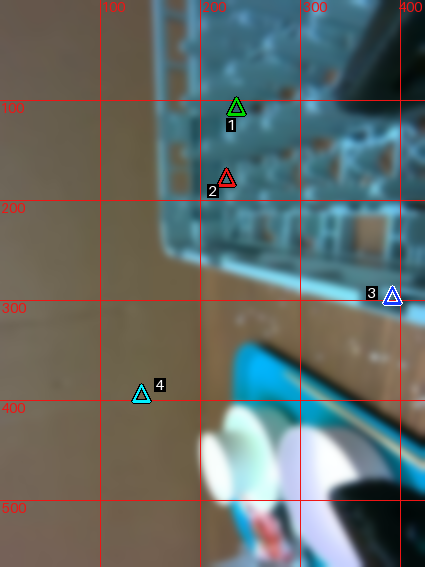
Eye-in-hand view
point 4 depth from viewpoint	0.623 metres
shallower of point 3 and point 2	point 3
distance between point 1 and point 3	0.339 metres
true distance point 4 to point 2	0.370 metres
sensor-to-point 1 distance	0.449 metres
